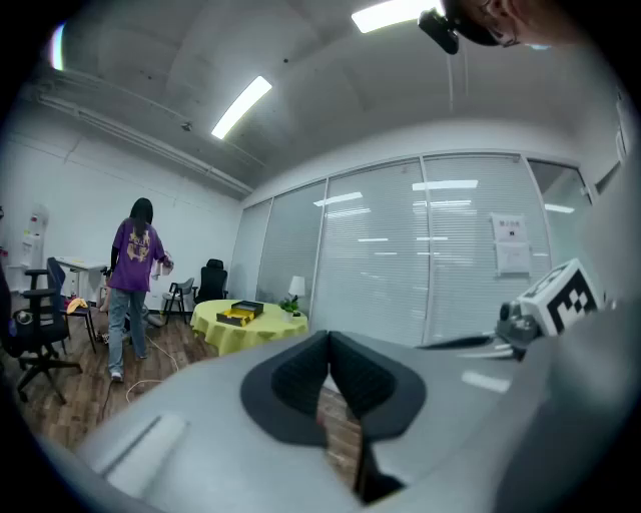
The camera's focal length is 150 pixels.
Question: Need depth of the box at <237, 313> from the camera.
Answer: I'd estimate 106.6 centimetres.

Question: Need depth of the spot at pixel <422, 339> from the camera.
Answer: I'd estimate 95.0 centimetres.

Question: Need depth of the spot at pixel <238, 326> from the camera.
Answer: I'd estimate 84.1 centimetres.

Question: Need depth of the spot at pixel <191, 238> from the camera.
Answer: I'd estimate 234.9 centimetres.

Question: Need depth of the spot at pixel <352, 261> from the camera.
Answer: I'd estimate 142.3 centimetres.

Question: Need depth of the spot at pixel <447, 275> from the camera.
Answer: I'd estimate 95.2 centimetres.

